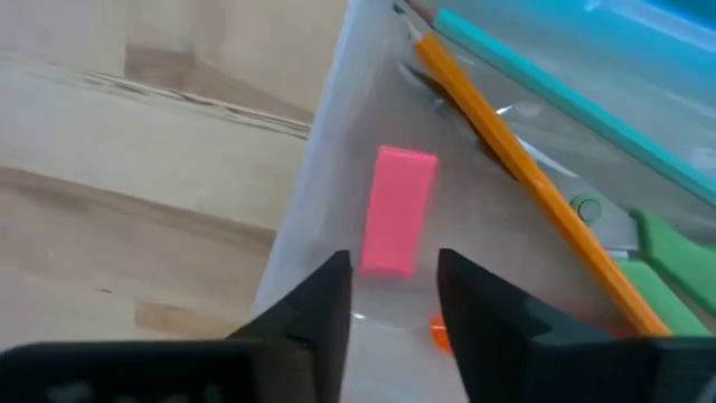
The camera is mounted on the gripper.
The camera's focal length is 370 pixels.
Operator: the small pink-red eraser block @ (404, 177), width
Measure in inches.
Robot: About 0.8 in across.
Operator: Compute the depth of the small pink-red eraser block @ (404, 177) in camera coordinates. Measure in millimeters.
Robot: Maybe 125 mm.
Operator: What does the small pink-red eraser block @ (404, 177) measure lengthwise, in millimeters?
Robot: Roughly 46 mm.
